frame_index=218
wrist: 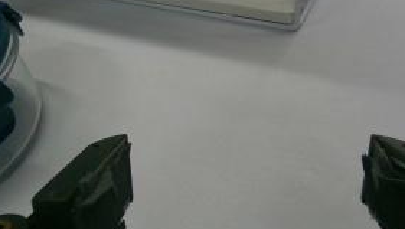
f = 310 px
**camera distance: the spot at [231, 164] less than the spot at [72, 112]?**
yes

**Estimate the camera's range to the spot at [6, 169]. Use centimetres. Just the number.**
20.6

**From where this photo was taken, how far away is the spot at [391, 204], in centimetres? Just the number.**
7.9

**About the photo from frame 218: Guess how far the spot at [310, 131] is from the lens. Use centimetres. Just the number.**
18.4

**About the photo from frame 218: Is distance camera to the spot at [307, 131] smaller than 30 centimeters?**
yes

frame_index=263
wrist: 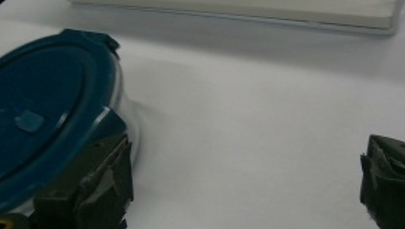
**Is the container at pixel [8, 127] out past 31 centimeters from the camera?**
no

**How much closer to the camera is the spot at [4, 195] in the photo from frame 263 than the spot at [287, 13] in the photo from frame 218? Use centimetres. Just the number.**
8.1

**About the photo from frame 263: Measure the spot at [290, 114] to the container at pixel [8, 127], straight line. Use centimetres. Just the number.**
17.4

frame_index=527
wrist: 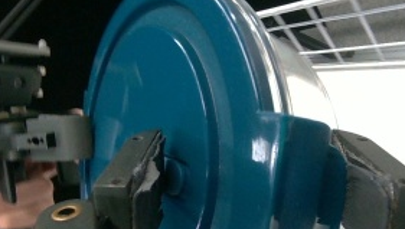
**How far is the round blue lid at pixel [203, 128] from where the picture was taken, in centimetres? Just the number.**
8.2

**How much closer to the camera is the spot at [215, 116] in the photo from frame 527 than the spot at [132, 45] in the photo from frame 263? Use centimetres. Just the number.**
24.1

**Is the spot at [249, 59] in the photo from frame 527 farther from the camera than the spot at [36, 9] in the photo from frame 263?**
no

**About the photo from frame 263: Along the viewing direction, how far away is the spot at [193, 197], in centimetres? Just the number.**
19.4

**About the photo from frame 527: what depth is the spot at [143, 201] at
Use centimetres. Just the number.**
7.0

